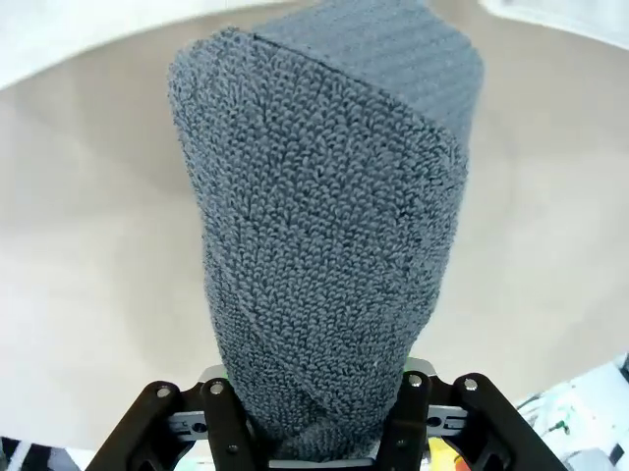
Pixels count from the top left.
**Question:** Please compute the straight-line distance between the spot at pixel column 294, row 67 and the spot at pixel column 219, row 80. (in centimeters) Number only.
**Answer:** 1.5

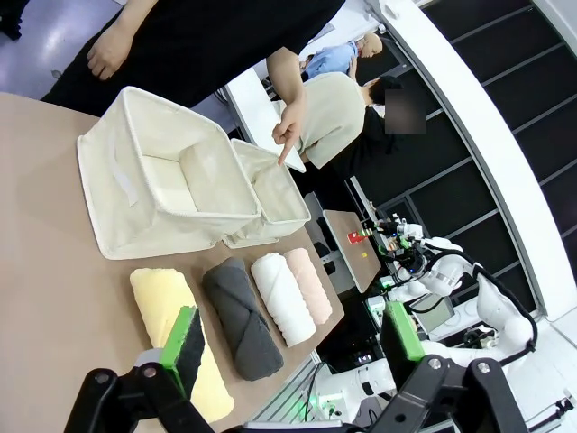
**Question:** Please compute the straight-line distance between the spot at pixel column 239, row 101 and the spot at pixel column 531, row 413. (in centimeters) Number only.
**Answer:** 352.9

